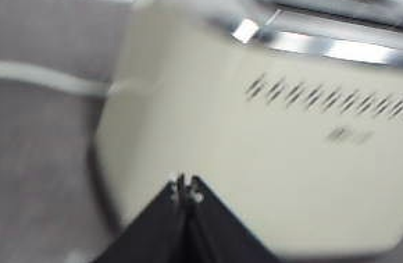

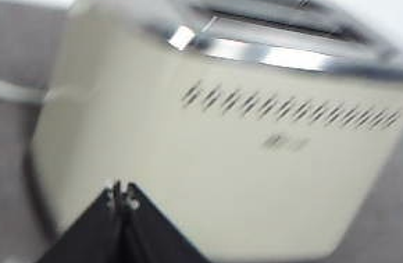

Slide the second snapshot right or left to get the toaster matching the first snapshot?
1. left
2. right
2. right
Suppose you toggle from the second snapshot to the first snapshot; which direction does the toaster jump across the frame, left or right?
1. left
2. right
2. right
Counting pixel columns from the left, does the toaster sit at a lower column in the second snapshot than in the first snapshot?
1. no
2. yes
2. yes
